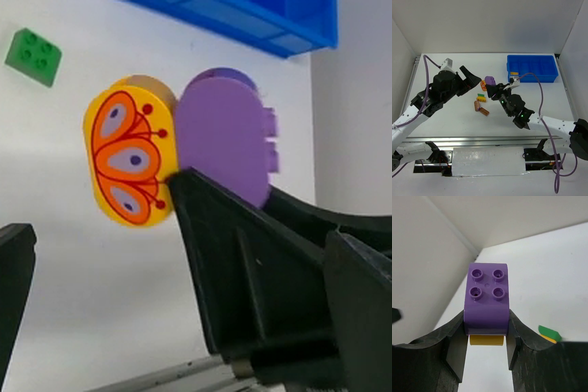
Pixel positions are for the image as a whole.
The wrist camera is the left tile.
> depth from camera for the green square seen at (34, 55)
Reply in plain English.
Approximately 467 millimetres.
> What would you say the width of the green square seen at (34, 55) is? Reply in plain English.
Close to 45 millimetres.
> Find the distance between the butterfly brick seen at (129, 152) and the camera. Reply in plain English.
227 millimetres, roughly.
